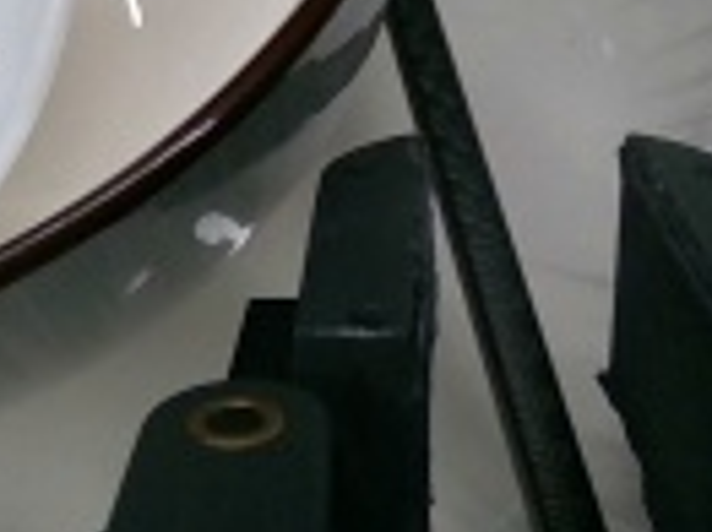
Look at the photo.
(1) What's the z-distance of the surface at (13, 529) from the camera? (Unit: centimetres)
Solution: 13 centimetres
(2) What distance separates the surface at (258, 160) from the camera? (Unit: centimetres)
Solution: 9 centimetres
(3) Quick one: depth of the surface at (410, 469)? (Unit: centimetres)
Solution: 8 centimetres
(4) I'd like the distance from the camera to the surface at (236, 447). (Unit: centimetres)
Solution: 7 centimetres
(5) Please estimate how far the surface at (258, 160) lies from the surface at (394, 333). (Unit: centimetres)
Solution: 2 centimetres
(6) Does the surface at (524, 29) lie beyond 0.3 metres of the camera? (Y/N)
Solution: N
